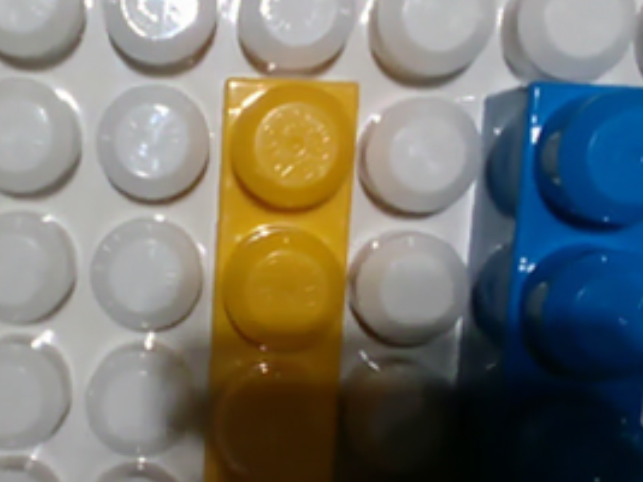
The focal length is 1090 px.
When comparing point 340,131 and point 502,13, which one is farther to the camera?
point 502,13

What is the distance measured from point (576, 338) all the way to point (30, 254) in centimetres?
12.5

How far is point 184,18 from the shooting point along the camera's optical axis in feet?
0.84

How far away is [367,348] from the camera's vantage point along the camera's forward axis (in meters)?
0.28

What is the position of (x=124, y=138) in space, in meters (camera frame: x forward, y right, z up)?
(0.256, -0.046, 0.024)

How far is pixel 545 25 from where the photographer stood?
0.26 meters

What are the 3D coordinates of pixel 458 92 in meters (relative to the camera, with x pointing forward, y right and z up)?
(0.278, 0.033, 0.036)

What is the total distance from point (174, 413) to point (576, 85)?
0.12m

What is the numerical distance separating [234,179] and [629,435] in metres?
0.10

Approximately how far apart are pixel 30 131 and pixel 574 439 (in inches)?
5.48

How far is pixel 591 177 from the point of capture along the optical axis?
0.23 meters

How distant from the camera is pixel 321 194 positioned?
249 millimetres

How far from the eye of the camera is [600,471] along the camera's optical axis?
23.2 cm

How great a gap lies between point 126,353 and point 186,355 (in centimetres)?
1.6

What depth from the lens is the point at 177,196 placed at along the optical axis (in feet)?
0.89

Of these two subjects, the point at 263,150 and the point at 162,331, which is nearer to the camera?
the point at 263,150

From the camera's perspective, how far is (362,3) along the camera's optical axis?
0.27 m

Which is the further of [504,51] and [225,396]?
[504,51]

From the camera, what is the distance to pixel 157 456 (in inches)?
10.65

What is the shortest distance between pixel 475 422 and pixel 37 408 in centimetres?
10.5

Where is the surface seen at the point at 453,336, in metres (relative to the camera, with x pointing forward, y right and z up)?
(0.279, 0.033, -0.024)
